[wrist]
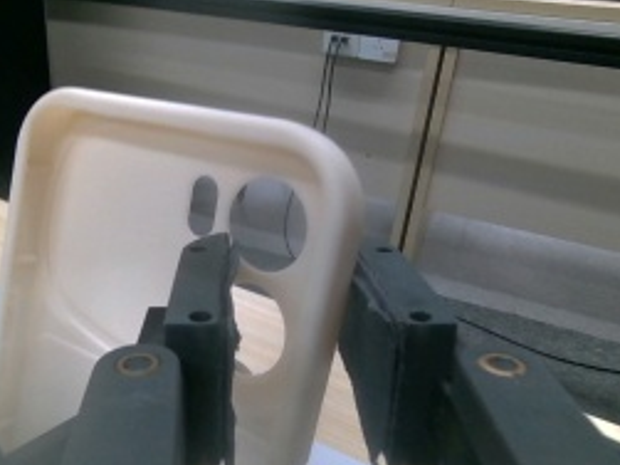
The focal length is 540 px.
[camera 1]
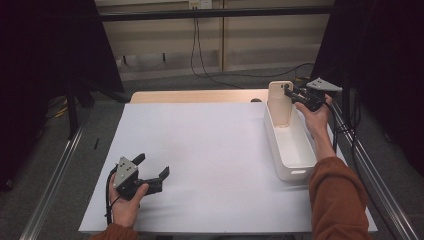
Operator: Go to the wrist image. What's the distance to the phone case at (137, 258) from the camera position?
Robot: Around 10.0 cm
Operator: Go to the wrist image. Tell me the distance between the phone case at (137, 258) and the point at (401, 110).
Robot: Around 122.8 cm
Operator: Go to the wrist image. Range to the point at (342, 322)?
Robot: Around 9.0 cm
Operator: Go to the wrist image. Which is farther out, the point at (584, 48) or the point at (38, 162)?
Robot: The point at (584, 48)
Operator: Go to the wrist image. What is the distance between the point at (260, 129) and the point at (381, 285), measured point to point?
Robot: Around 3.2 cm
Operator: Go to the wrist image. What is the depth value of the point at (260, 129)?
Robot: Around 8.8 cm
